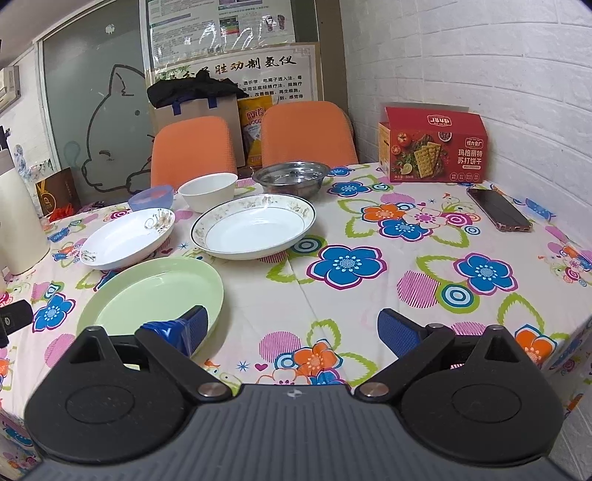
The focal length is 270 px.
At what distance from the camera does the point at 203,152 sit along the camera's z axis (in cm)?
97.2

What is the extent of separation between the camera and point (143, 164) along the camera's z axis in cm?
146.0

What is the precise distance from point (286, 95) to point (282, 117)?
464 mm

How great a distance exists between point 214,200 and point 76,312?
0.293 metres

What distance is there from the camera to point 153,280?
0.319m

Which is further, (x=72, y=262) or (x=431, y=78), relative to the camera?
(x=431, y=78)

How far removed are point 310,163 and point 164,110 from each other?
1.018 m

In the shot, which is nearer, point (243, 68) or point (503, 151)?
point (503, 151)

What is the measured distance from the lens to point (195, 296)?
292 millimetres

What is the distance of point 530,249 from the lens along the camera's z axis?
0.292 m

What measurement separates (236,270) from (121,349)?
0.256 metres

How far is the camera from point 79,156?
4.369ft

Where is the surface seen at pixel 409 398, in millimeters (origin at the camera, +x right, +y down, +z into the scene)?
(25, 34, 50)

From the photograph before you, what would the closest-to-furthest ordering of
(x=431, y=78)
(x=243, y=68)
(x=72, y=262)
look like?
(x=72, y=262), (x=431, y=78), (x=243, y=68)

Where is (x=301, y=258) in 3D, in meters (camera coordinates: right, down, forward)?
(0.006, 0.021, 0.338)

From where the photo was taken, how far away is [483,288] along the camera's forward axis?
0.820 feet

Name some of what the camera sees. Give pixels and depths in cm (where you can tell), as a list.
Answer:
- small blue bowl (150, 195)
- green plate (155, 292): 30.1 cm
- steel bowl (292, 175)
- phone (497, 212): 37.3 cm
- red cracker box (435, 147): 48.7 cm
- white bowl (207, 190)

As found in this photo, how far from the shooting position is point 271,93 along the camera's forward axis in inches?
52.49
